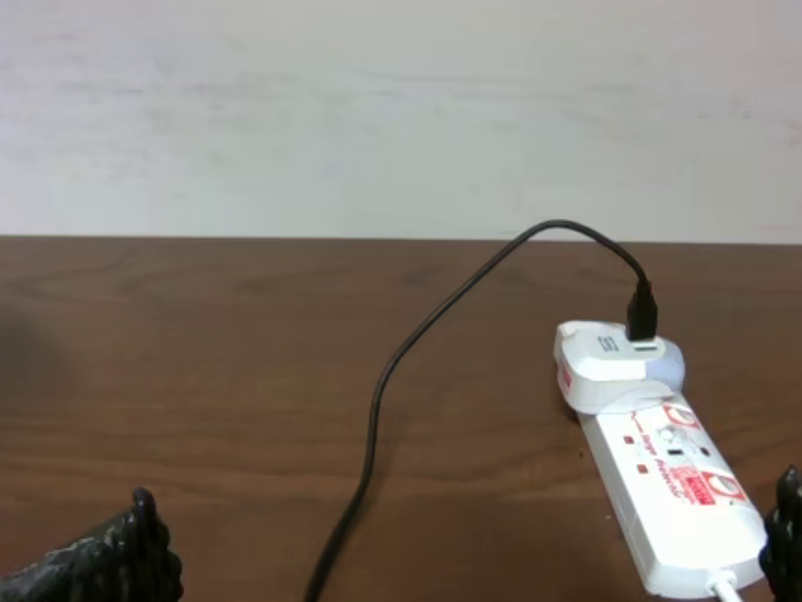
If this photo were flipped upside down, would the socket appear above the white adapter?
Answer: Yes
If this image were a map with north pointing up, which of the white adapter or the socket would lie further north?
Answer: The white adapter
